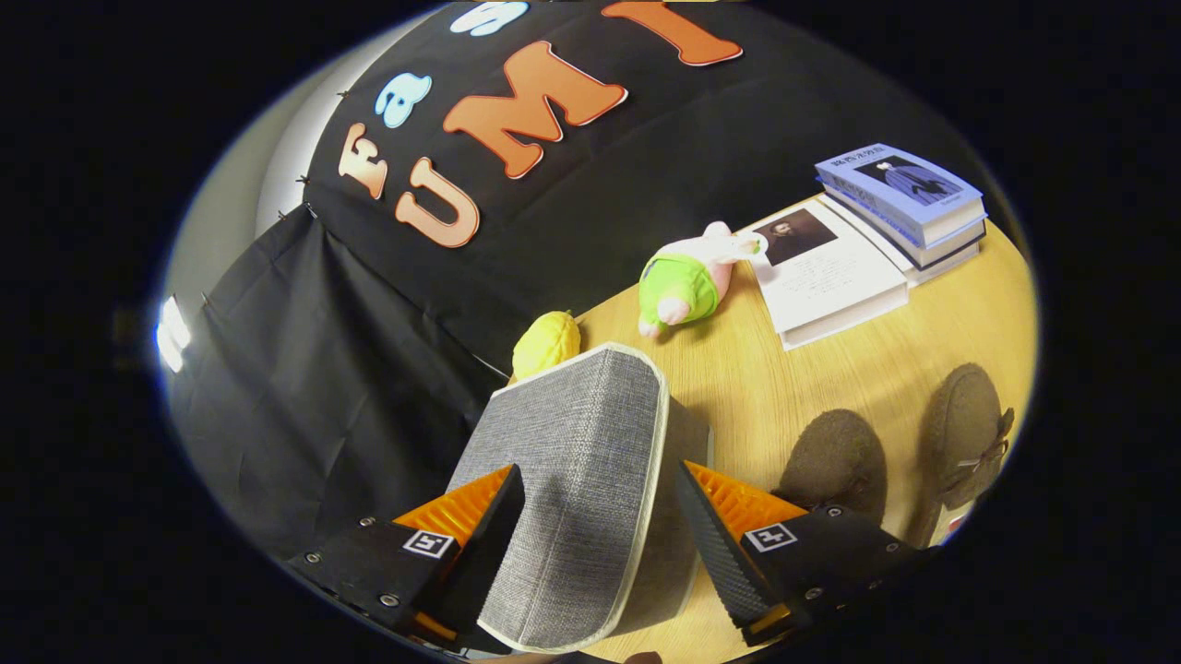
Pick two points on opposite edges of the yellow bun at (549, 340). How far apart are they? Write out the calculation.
Physical span ≈ 15.0 cm
Edge pixels: (513, 357), (577, 327)
Span in the image = √((577 - 513)² + (357 - 327)²) = 71 px
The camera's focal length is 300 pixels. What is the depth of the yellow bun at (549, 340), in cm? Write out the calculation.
Depth = focal length × physical span / span in the image = 300 × 15.0 / 71 = 63.4 cm
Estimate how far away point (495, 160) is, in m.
0.563
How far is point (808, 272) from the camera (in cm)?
27.9
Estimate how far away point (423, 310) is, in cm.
103.2
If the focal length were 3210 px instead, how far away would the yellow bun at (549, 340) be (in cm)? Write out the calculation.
Depth = focal length × physical span / span in the image = 3210 × 15.0 / 71 = 678.2 cm
